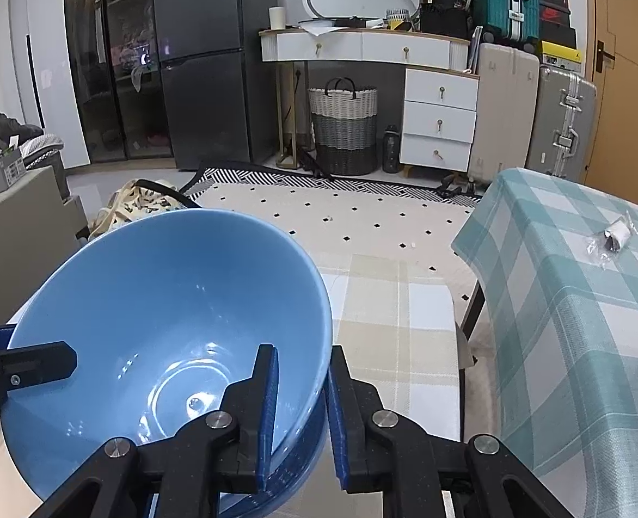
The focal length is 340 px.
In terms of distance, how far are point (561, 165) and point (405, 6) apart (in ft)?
3.832

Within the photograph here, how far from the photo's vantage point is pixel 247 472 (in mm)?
60

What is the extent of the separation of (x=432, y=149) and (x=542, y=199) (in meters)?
1.131

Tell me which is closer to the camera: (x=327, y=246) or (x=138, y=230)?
(x=138, y=230)

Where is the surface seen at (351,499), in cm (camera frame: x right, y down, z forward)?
(2.8, 17.8, 20.0)

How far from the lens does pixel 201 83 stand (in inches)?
56.51

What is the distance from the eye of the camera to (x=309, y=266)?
0.144 metres

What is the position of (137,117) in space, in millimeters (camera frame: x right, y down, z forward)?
(-1087, -880, 1684)

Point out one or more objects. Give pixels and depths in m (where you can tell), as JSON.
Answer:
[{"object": "light blue bowl", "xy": [174, 301], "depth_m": 0.191}, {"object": "teal checked table", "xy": [609, 333]}, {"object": "beige checked table", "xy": [392, 333], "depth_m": 0.340}]

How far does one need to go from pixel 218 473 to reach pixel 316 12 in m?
2.025

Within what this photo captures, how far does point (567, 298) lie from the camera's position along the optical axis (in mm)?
258

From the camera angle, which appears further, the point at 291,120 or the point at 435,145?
the point at 291,120

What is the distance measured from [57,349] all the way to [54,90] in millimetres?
2562

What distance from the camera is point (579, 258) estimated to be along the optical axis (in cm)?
31.0

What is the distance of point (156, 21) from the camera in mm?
1245

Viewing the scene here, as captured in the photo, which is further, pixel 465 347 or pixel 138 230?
pixel 465 347

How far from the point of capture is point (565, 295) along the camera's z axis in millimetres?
262

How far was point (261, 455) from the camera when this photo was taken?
2.59 inches
